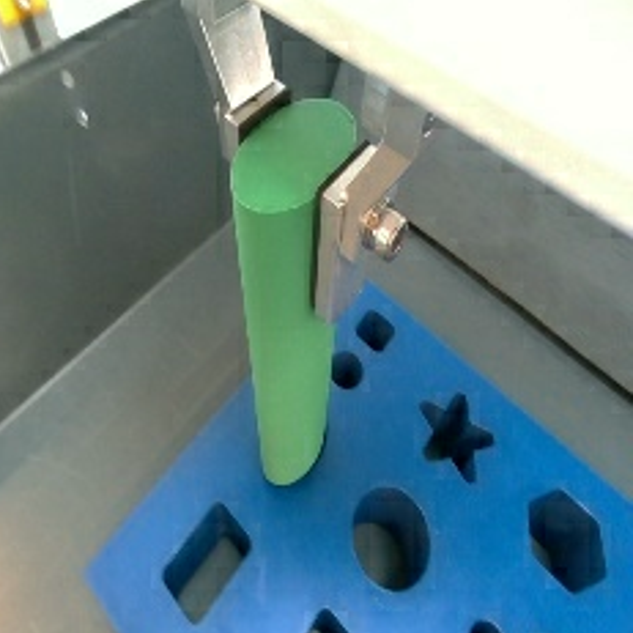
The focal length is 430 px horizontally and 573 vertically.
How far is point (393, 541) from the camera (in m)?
0.277
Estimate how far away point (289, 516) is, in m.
0.236
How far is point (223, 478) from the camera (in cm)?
24.5
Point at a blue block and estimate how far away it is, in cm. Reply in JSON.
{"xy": [516, 579], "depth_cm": 22.3}
